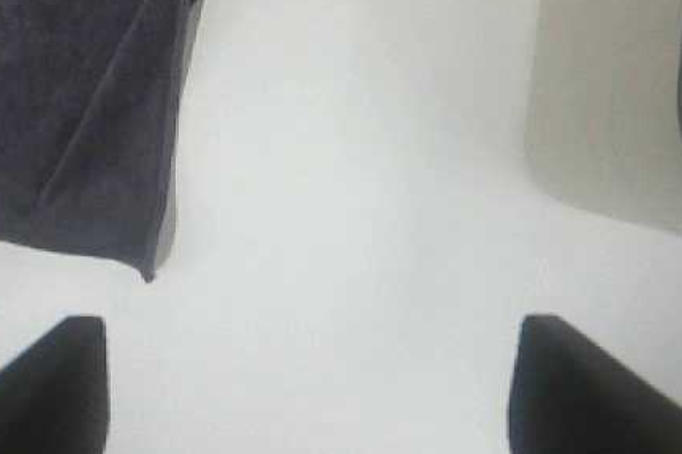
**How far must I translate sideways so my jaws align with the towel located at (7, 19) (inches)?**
Left 5.5 in

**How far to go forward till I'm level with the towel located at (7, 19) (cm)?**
28.9 cm

